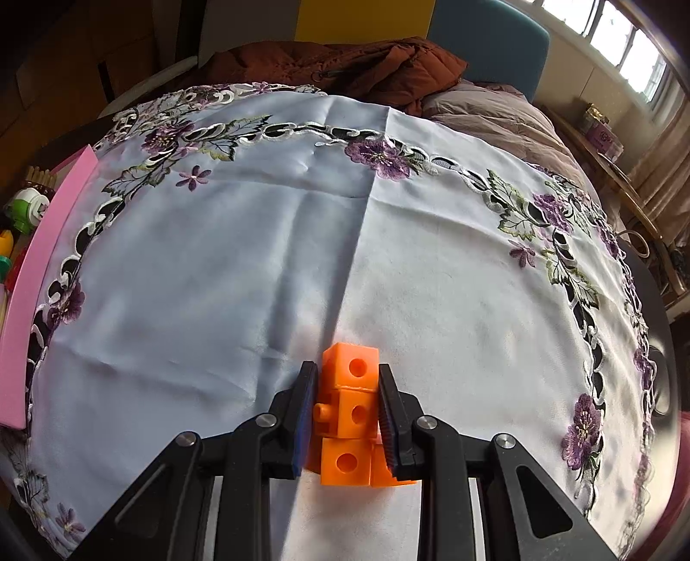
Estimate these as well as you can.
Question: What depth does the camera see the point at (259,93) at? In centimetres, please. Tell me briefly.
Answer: Depth: 25.3 centimeters.

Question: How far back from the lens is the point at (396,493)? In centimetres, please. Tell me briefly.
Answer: Maybe 9.9 centimeters.

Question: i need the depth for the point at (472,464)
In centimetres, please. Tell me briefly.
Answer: Its depth is about 6.3 centimeters.

